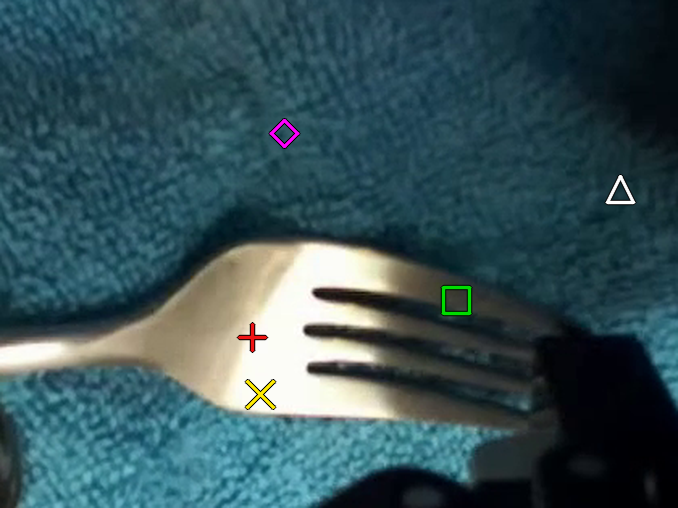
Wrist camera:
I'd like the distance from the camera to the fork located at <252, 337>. 17.7 cm
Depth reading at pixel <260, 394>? 17.9 cm
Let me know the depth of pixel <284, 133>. 17.6 cm
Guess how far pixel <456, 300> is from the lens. 17.8 cm
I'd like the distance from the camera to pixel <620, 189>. 17.5 cm
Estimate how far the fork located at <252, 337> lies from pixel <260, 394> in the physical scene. 0.9 cm
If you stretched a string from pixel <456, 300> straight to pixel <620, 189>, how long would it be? 3.0 cm
